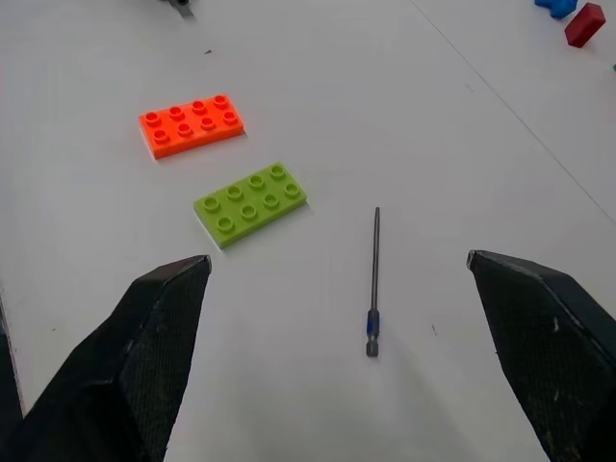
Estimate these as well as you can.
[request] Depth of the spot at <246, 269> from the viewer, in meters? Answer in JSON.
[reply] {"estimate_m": 0.216}
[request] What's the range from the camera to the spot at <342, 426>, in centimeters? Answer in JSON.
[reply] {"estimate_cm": 18.2}
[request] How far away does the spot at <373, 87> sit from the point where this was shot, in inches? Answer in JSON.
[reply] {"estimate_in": 12.3}
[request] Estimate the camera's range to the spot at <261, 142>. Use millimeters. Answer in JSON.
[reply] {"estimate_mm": 262}
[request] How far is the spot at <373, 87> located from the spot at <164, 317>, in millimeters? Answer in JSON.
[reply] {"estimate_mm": 289}
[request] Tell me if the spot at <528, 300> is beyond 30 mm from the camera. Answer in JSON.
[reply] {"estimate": true}
